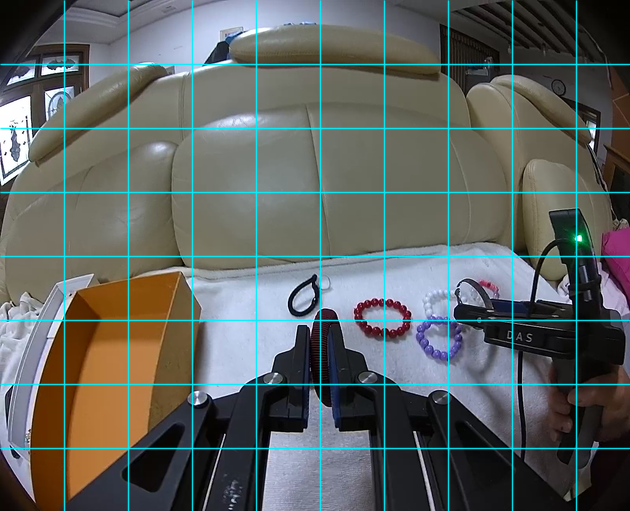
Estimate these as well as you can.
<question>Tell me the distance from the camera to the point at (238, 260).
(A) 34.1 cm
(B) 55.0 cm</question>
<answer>A</answer>
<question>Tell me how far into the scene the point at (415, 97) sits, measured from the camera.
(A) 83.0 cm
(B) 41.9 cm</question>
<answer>B</answer>
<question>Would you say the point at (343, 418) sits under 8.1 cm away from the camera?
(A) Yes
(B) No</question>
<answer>A</answer>
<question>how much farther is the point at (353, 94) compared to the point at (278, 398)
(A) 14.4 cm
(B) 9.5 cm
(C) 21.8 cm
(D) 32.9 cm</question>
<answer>D</answer>
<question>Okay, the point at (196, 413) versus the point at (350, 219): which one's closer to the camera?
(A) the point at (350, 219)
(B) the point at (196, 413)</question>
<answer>B</answer>
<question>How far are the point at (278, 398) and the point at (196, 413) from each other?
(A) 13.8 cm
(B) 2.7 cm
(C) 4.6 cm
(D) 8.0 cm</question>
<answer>B</answer>
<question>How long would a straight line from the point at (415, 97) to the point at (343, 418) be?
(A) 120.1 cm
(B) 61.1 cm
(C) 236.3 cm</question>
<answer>B</answer>
